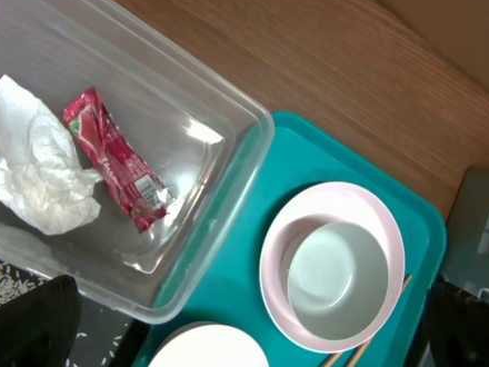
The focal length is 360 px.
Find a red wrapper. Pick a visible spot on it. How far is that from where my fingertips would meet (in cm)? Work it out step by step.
Where the fingertips would meet: pixel (251, 295), depth ≈ 9.5 cm
Red wrapper: pixel (138, 190), depth ≈ 33.8 cm
Forward = object depth - fingertip depth = 33.8 - 9.5 = 24.3 cm
Right of the fingertips ≈ -10.8 cm
Down from the fingertips ≈ -1.2 cm
Total distance = sqrt(forward^2 + right^2 + down^2) = sqrt(24.3^2 + (-10.8)^2 + (-1.2)^2) = 26.6 cm
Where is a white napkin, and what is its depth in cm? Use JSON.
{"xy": [15, 161], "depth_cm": 28.4}
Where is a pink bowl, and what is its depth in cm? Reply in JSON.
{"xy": [336, 201], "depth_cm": 41.8}
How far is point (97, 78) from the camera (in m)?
0.346
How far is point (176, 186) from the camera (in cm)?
36.6
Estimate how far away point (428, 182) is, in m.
0.483
